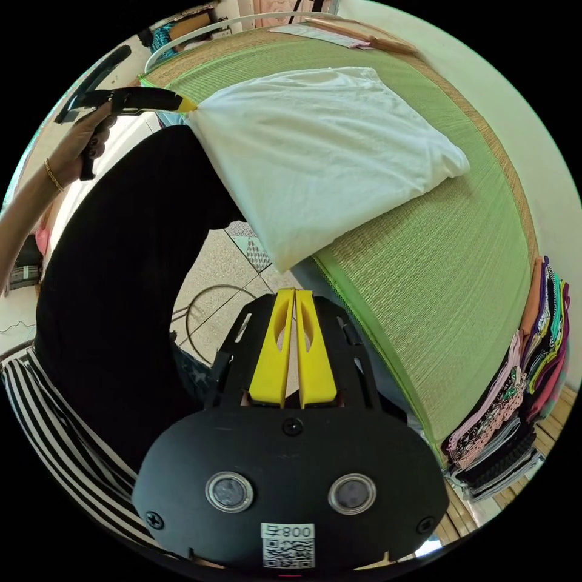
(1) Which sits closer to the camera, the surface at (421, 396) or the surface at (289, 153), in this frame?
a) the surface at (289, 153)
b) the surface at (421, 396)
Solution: a) the surface at (289, 153)
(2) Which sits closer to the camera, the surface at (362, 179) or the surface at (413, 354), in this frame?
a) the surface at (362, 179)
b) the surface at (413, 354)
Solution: a) the surface at (362, 179)
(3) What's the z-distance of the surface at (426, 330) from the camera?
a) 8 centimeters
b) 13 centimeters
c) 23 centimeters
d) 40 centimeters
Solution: c) 23 centimeters
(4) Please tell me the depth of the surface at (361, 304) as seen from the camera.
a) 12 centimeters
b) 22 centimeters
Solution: b) 22 centimeters
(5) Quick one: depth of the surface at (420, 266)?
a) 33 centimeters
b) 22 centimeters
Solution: b) 22 centimeters
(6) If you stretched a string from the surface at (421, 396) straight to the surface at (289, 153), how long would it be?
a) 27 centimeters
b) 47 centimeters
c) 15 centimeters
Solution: b) 47 centimeters
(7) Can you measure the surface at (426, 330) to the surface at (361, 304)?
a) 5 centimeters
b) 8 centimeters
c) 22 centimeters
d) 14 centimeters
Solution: d) 14 centimeters
